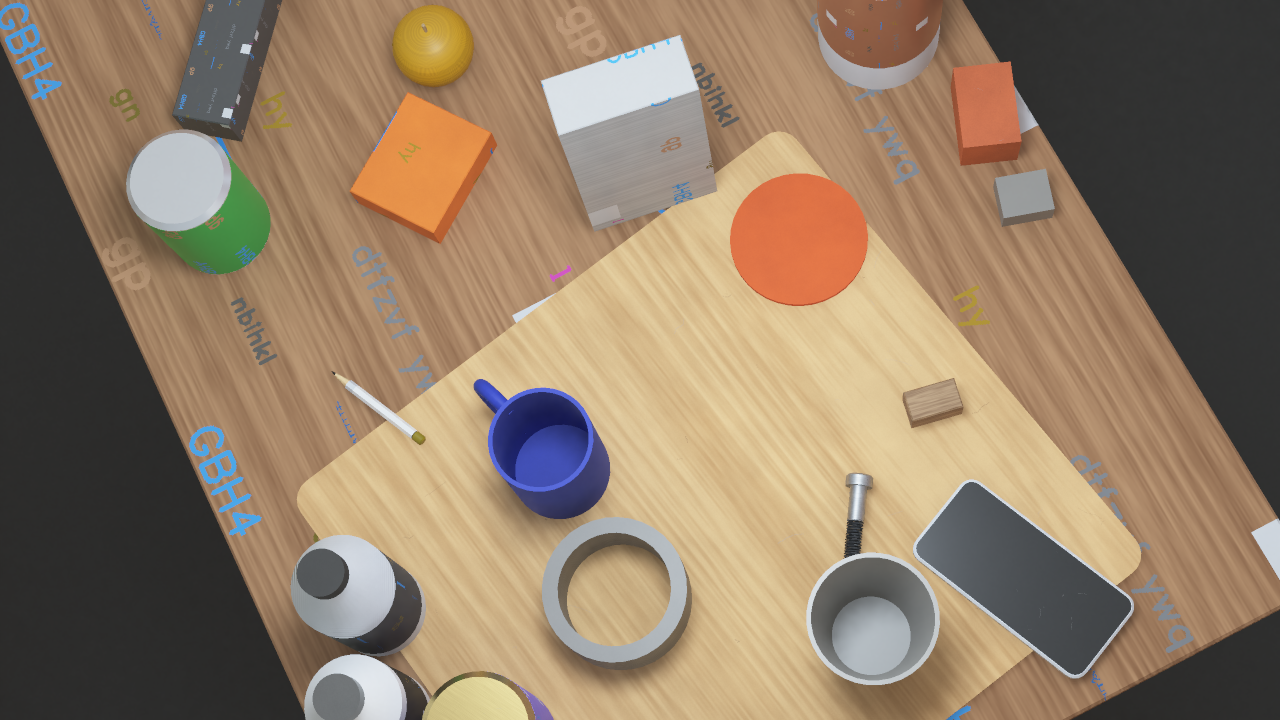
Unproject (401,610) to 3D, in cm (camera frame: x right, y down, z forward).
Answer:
(-15.7, 16.5, 136.3)

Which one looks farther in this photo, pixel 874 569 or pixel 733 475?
pixel 733 475

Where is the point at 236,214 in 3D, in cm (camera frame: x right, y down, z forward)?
(-28.2, -10.2, 144.3)

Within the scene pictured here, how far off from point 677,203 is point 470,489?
25.3 cm

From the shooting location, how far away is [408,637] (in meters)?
1.415

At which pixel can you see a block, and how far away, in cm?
[932, 403], 141.4 cm

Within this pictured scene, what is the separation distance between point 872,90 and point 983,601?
38.0cm

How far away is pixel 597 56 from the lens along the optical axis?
153.0 centimetres

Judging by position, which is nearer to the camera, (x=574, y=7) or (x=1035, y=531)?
(x=1035, y=531)

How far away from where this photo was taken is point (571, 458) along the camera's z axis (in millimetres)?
1448

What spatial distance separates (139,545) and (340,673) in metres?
1.117

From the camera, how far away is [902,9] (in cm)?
137.2

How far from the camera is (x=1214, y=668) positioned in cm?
220.8

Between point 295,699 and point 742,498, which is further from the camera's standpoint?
point 295,699

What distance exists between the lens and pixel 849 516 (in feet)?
4.626

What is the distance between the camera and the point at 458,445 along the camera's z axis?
146.3 centimetres

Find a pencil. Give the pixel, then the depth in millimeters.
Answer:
(381, 409), 1468 millimeters

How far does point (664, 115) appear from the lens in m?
1.327

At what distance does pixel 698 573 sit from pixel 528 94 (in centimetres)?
37.9
